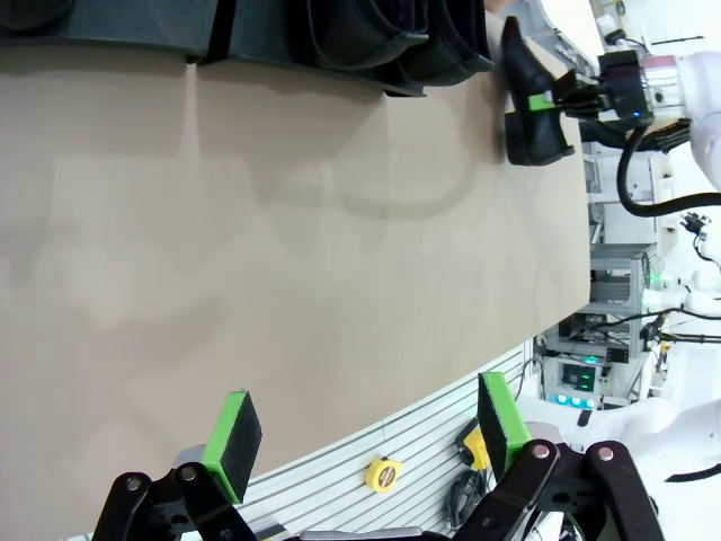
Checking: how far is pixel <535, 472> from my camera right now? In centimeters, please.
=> Close to 8.7 cm.
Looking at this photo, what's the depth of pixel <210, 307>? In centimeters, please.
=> Maybe 32.4 cm.
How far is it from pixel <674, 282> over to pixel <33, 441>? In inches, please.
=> The distance is about 147.6 in.
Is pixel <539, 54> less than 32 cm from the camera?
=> No.
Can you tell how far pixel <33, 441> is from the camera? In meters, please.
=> I'd estimate 0.222 m.
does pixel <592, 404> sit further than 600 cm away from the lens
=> No.
